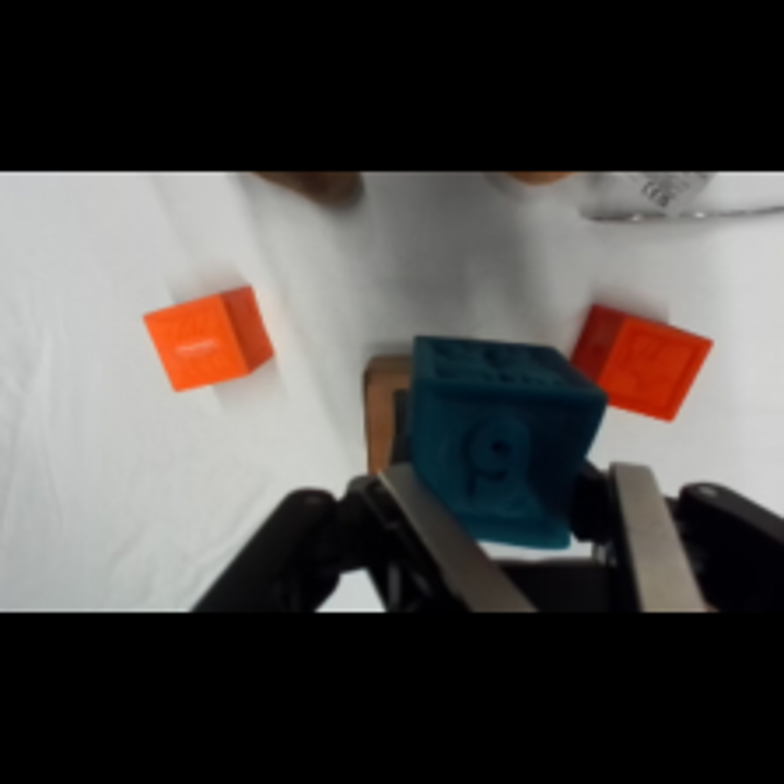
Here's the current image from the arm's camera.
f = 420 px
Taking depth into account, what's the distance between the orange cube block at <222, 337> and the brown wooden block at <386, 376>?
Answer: Around 10.8cm
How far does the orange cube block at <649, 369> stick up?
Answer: Around 4.6cm
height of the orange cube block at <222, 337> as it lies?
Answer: Around 5.1cm
